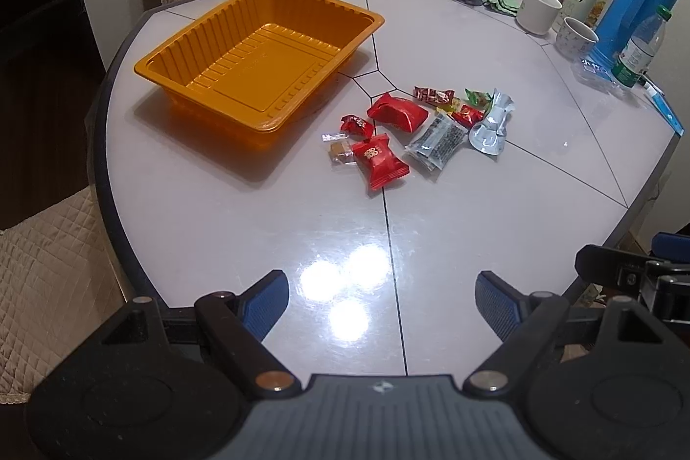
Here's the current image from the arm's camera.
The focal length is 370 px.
Q: Should someone behind the camera, looking the same way, grab the silver packet near [492, 123] with their right or left hand if they want to reach across their body?
A: Left
Q: Turned a quarter turn clockwise, would the small brown candy near [340, 151] sit above the silver packet near [492, 123] in the picture?
A: Yes
